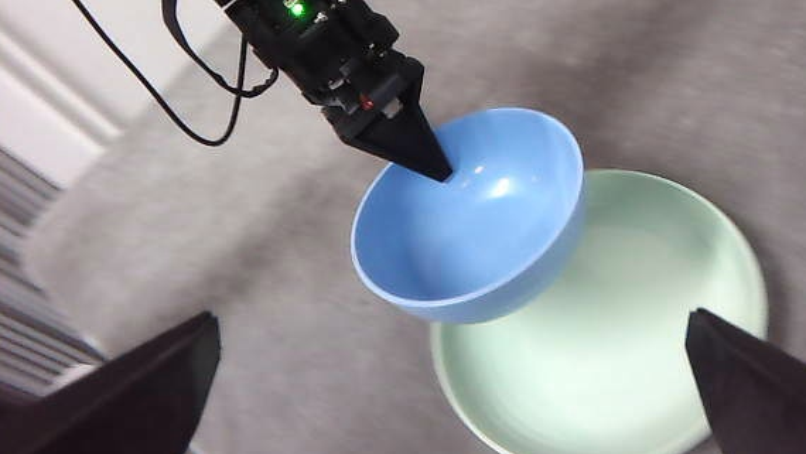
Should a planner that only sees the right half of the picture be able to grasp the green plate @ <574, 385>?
yes
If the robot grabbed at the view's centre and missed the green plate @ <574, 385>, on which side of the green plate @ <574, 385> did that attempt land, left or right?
left
